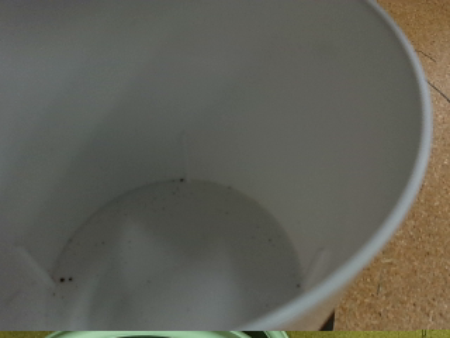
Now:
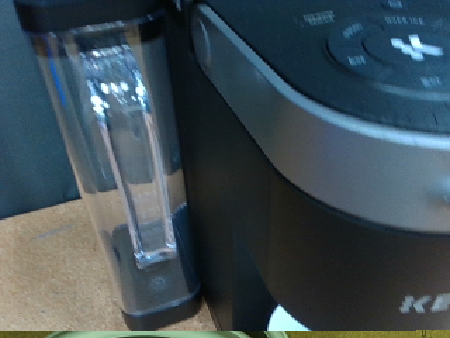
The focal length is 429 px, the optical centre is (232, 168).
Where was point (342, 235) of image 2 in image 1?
out of view
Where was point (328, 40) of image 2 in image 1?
out of view
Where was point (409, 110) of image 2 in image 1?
out of view
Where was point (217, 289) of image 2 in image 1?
out of view
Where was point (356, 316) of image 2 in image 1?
out of view
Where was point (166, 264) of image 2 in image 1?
out of view
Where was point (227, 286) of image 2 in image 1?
out of view
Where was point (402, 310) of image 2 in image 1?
out of view
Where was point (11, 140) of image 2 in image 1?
out of view
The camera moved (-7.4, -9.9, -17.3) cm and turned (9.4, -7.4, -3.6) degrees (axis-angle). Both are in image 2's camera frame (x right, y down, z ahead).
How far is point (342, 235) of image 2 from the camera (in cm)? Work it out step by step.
Match in image 1: out of view, so can't triangulate
Estimated depth ≈ 15.2 cm
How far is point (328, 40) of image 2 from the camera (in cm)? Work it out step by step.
Match in image 1: out of view, so can't triangulate
Estimated depth ≈ 16.8 cm
